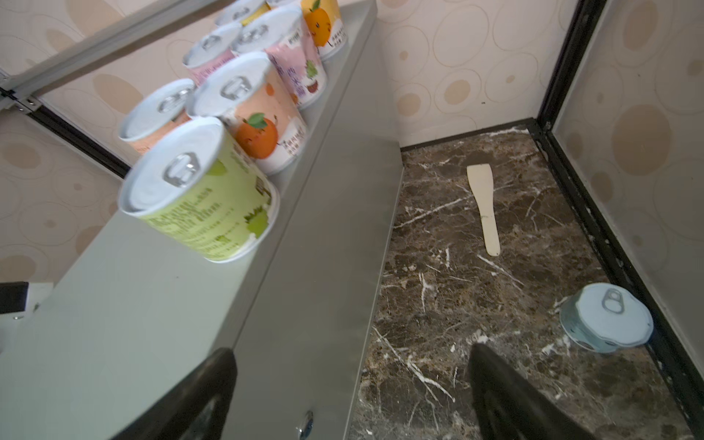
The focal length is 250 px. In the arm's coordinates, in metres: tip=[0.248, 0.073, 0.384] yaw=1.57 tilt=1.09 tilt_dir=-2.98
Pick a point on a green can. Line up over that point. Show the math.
Green can: at (196, 188)
Going straight down, the gripper lands at: (423, 387)
Offset right in the image ~ -0.076 m
Offset up in the image ~ 0.077 m
Image right, in the arm's axes = (cos(yaw), sin(yaw)) = (cos(1.57), sin(1.57)) = (0.001, 1.000)
Image up, in the arm's axes = (-sin(yaw), cos(yaw)) = (-1.000, 0.001)
Move = offset right * image right + offset up * image up = -0.076 * (0.001, 1.000) + 0.077 * (-1.000, 0.001) = (-0.077, -0.076) m
Target = tip + move = (0.248, 0.073) + (-0.077, -0.076) = (0.171, -0.003) m
Distance to move = sqrt((-0.077)**2 + (-0.076)**2) = 0.108 m
Lined up already (within 0.02 m)? 0.108 >= 0.02, so no
